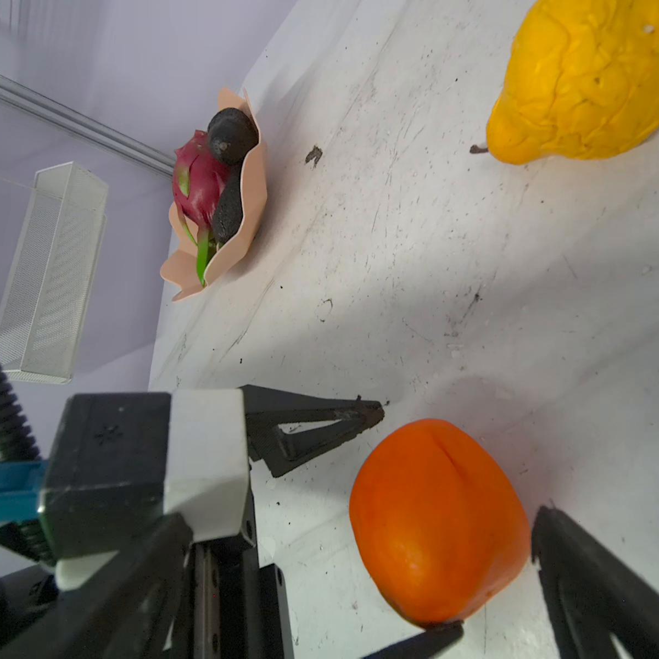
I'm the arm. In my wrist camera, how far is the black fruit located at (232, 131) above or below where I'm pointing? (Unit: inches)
Up 3.2 inches.
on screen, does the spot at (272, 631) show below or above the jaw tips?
Below.
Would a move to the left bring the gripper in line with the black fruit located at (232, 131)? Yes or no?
Yes.
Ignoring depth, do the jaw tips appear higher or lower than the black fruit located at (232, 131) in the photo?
Lower.
